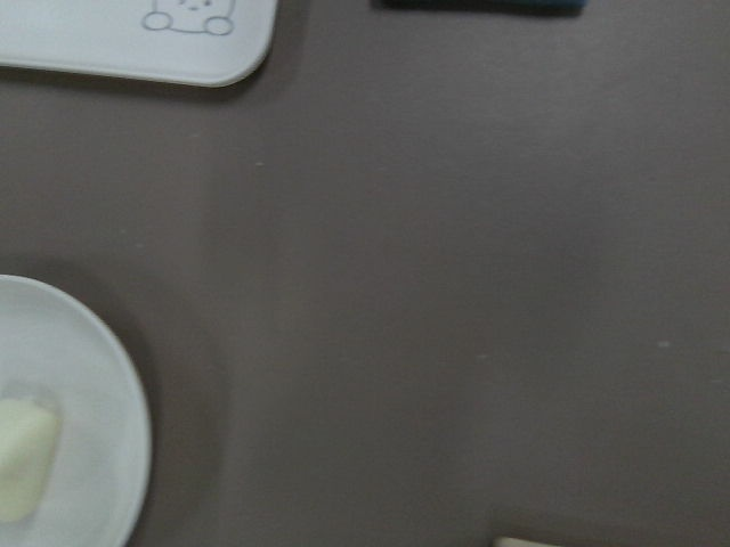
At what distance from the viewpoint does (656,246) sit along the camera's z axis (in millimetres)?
277

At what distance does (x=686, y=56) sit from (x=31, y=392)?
0.420m

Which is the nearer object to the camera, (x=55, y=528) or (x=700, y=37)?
(x=700, y=37)

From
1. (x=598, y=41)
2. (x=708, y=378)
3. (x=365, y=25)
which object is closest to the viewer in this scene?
(x=708, y=378)

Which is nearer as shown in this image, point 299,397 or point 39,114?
point 299,397

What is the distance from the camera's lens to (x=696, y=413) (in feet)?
0.880

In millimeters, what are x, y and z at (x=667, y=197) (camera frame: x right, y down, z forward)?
(159, -39, 278)

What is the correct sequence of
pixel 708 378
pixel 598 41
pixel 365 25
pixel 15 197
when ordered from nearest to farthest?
pixel 708 378 → pixel 598 41 → pixel 365 25 → pixel 15 197

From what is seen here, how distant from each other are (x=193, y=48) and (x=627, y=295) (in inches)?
11.23

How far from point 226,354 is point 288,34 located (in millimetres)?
194

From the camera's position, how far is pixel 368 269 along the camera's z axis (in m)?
0.298

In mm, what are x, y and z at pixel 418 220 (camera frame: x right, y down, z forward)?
(29, -29, 296)

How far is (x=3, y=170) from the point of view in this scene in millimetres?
339

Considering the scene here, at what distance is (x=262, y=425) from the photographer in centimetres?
30.0

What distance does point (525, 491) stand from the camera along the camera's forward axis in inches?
10.92

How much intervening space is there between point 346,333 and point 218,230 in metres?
0.098

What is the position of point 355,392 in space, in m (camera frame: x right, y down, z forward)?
(-0.006, 0.067, 0.294)

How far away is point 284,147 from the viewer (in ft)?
1.020

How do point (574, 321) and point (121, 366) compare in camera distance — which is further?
point (121, 366)

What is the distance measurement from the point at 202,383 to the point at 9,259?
15.2 cm

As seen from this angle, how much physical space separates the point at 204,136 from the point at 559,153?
20.6 centimetres

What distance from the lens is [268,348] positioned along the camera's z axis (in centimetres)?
30.3

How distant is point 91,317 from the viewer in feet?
0.973
